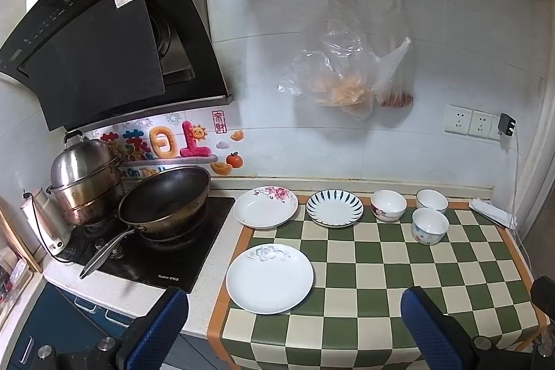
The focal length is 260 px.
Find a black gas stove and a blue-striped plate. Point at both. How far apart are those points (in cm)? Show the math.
Black gas stove: pixel (138, 261), depth ≈ 67.5 cm
Blue-striped plate: pixel (330, 208), depth ≈ 81.9 cm
Offset in the image plane ≈ 61.0 cm
Depth offset = 81.9 − 67.5 = 14.4 cm
Straight-line distance = √(offset in the image plane² + depth offset²) = √(61.0² + 14.4²) = 62.7 cm
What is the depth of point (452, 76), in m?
0.584
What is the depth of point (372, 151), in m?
0.803
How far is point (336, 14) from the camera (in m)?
0.472
